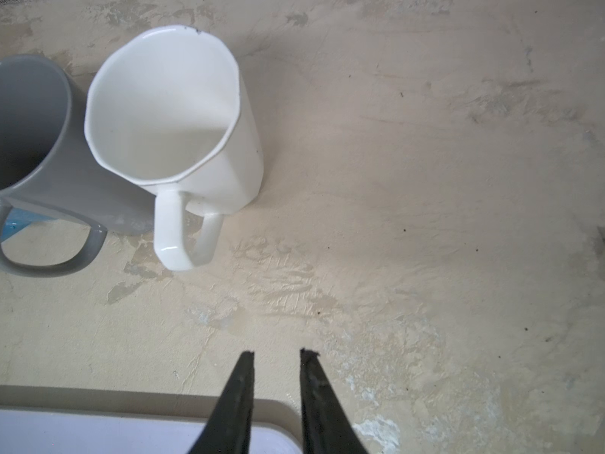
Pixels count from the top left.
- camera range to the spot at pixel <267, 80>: 25.0 centimeters.
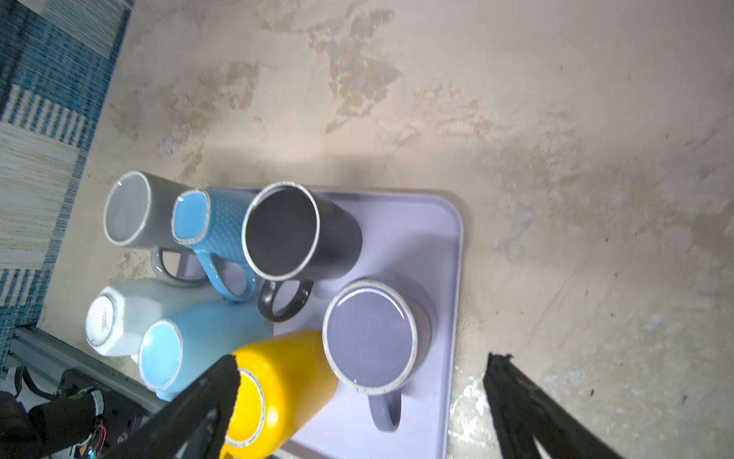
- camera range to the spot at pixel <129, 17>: 58.6 centimeters.
